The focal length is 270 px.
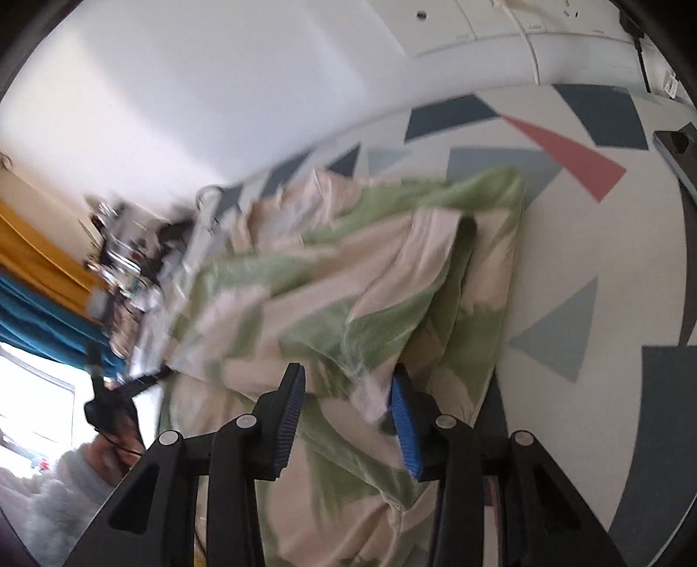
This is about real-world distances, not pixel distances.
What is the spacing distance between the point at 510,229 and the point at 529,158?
8.6cm

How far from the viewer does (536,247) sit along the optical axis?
0.418ft

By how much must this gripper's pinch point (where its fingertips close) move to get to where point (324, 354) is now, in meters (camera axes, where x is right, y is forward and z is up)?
(-0.014, 0.032, 0.004)

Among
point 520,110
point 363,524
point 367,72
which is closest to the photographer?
point 363,524

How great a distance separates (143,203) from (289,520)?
93.3 cm

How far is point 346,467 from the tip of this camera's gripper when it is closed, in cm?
6.0

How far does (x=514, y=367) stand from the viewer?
11.6 centimetres

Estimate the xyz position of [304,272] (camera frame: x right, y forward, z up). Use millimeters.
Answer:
(-32, 211, 23)

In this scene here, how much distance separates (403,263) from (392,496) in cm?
12.4

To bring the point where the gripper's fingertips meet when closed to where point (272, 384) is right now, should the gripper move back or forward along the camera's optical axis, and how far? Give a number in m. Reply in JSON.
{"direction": "forward", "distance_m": 0.055}

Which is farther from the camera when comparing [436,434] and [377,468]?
[377,468]

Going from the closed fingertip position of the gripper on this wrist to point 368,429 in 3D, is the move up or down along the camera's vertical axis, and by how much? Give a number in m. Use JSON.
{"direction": "down", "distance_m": 0.036}

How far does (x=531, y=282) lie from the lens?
0.408 feet

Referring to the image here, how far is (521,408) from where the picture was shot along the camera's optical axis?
0.105 meters

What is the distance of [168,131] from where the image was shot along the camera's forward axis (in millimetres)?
358

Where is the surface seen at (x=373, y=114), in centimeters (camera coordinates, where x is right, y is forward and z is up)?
(3.6, 28.4, 24.0)

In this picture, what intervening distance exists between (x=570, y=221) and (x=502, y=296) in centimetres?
7.5

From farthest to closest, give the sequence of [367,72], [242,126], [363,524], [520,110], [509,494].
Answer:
[242,126] > [367,72] > [520,110] > [363,524] > [509,494]

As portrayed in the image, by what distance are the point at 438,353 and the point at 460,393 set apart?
23mm

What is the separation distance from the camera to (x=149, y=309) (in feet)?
1.863

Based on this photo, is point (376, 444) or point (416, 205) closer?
point (376, 444)

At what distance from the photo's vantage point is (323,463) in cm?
14.6

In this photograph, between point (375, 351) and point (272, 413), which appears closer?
point (272, 413)

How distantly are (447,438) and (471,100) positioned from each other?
300 mm

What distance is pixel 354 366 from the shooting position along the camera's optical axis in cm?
12.6

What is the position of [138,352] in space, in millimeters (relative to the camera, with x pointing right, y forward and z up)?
(-507, 510, -124)

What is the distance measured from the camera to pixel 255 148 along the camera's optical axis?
0.388 m
